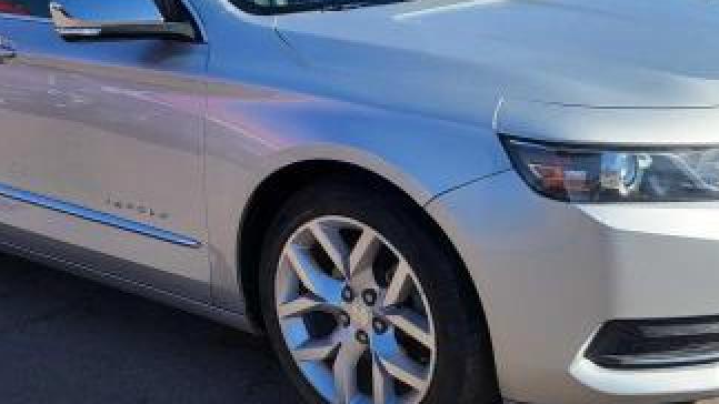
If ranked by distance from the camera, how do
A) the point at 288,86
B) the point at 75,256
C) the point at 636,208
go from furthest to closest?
the point at 75,256
the point at 288,86
the point at 636,208

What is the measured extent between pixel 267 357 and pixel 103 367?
1.86 ft

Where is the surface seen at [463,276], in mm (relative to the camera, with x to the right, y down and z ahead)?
(271, 194, 3217)

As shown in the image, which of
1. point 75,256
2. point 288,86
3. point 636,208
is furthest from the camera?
point 75,256

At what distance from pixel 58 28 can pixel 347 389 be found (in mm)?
1421

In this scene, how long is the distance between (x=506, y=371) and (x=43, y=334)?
215cm

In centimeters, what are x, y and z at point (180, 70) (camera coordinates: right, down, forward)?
(-55, -40, 380)

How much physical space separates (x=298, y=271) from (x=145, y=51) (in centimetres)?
89

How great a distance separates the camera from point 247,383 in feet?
13.5

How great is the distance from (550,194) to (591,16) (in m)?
0.98

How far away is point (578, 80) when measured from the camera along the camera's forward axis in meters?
3.18

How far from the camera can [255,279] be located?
382cm

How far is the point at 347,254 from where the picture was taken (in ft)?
11.5

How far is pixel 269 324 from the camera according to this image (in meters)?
3.77

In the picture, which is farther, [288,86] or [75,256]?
[75,256]

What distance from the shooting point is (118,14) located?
3.73 m

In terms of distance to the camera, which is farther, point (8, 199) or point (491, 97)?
point (8, 199)

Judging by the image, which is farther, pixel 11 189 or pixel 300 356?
pixel 11 189

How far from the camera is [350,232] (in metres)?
3.51

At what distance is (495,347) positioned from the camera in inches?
125

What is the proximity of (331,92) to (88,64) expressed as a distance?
1.03 m

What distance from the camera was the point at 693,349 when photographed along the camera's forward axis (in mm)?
3114

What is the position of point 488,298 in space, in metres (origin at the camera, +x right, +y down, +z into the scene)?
(0.33, 0.24, 3.14)
